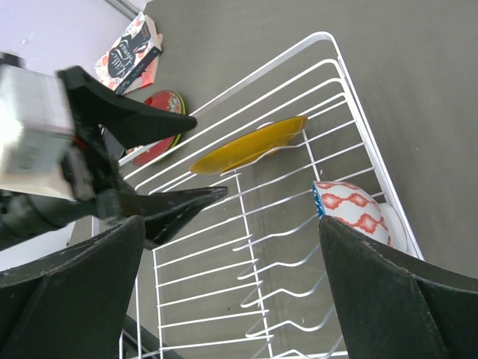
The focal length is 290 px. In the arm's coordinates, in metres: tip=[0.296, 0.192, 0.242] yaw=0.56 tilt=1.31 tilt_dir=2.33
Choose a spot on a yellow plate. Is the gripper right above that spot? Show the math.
Yellow plate: pixel (241, 151)
Where the gripper would land: (352, 261)
Error right in the image ≈ -0.063 m
Error up in the image ≈ 0.102 m
Image right, in the arm's axes = (cos(yaw), sin(yaw)) = (cos(0.56), sin(0.56)) = (0.847, 0.531)
Image up, in the arm's axes = (-sin(yaw), cos(yaw)) = (-0.531, 0.847)
Move = error right · image right + error up · image up = -0.063 · (0.847, 0.531) + 0.102 · (-0.531, 0.847) = (-0.108, 0.053) m
Target = tip + move = (0.296, 0.192) + (-0.108, 0.053) = (0.188, 0.245) m
Distance to move = √((-0.108)² + 0.053²) = 0.120 m
Lined up (within 0.02 m)? 0.120 ≥ 0.02, so no
